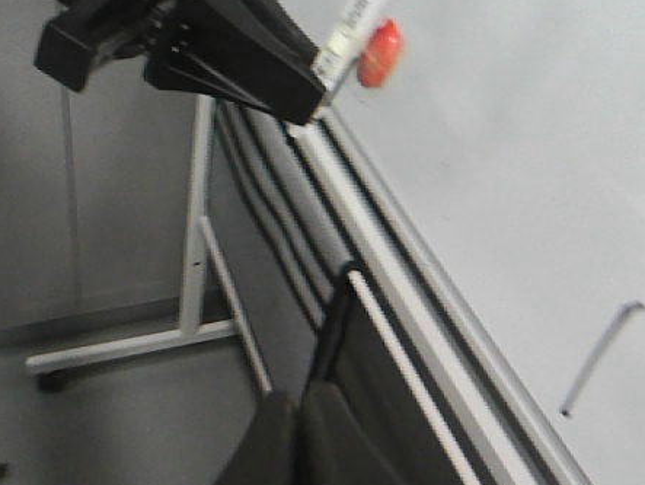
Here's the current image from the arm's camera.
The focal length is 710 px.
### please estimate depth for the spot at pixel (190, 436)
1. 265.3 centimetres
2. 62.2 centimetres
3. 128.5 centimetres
3

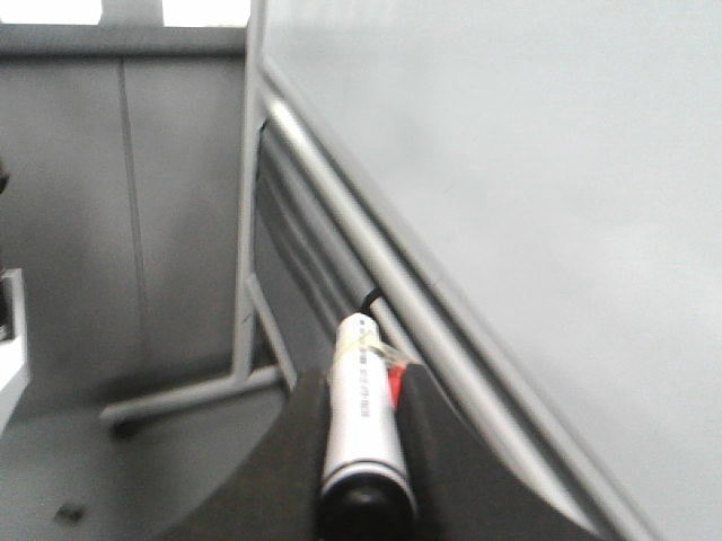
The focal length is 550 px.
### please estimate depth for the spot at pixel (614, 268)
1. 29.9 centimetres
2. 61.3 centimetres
1

